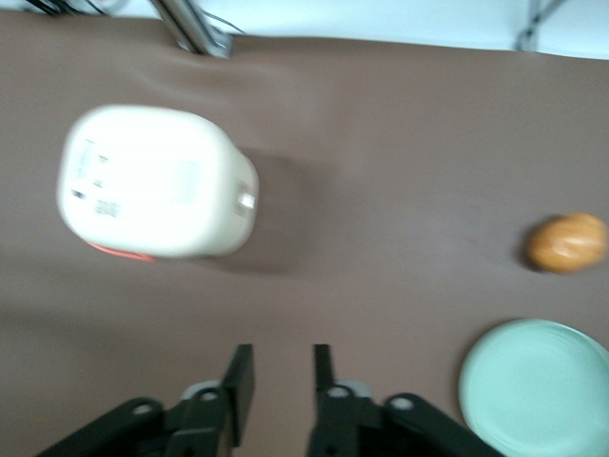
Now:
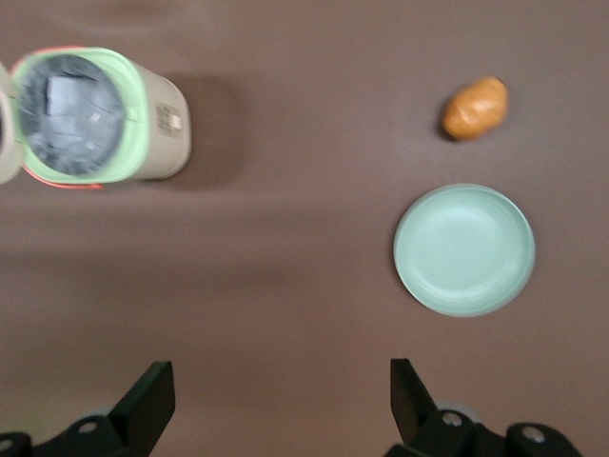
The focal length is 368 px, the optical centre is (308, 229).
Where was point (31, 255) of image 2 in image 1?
[34, 312]
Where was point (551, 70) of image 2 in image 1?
out of view
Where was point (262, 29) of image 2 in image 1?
[348, 123]
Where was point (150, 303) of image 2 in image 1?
[159, 394]
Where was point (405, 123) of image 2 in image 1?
[486, 242]
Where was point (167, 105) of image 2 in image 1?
[245, 183]
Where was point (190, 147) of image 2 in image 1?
[252, 227]
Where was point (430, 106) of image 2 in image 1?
[515, 229]
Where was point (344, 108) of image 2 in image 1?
[423, 215]
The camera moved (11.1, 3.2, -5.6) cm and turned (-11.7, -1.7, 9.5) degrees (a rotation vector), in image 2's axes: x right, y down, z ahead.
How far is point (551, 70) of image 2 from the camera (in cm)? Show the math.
Same point in image 1: out of view, so can't triangulate
Depth by eye ≈ 51.5 cm
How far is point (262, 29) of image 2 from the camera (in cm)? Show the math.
Same point in image 1: (348, 123)
Lens distortion: small
Without the rotation = (348, 123) rotated by (11.7, 1.7, -9.5) degrees = (337, 28)
Disparity in x = 337 − 262 = 75 px
Pixels from centre = 337 − 308 = 29 px
Depth = (focal length × move right − pixels from centre × move ahead) / disparity = (368 × 11.1 − 29 × (-5.6)) / 75 = (4084.8 − (-162.4)) / 75 = 4247.2 / 75 = 56.6 cm
